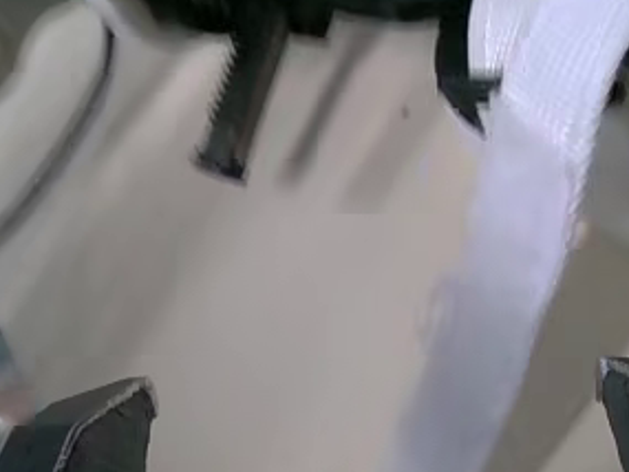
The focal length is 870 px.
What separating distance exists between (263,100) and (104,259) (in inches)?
4.04

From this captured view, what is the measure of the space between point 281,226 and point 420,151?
0.157 feet

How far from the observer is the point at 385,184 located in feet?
0.724

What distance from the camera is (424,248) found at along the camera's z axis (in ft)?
0.663

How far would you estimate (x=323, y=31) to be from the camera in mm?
242

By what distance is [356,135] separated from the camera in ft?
0.776

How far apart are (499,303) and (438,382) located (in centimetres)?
2.4

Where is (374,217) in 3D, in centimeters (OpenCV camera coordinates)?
(1.5, -0.4, 21.8)

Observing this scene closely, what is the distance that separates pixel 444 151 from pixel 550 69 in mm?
101

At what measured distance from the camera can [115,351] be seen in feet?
0.907

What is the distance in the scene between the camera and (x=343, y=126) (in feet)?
0.795

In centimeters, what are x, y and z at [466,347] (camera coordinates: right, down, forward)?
(2.4, 1.8, 13.4)

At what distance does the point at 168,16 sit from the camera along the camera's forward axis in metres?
0.222

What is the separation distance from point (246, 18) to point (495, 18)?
8.4 centimetres

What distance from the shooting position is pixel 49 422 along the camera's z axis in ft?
0.268

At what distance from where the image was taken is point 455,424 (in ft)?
0.458

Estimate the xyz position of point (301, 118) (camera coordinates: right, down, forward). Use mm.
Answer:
(-4, -34, 258)
